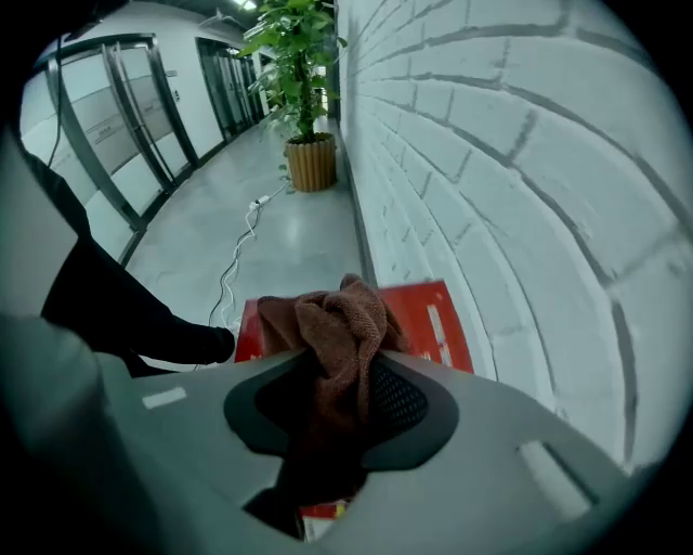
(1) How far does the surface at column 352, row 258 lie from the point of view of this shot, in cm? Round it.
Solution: Roughly 83 centimeters.
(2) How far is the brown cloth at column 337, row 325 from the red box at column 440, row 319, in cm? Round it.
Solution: Looks like 8 centimeters.
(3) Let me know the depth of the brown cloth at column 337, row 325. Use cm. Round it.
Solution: Its depth is about 10 centimeters.
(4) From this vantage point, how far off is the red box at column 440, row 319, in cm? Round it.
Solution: Close to 11 centimeters.
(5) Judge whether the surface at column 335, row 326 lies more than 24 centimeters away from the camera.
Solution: nope
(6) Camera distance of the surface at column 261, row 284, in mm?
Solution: 773 millimeters, roughly.
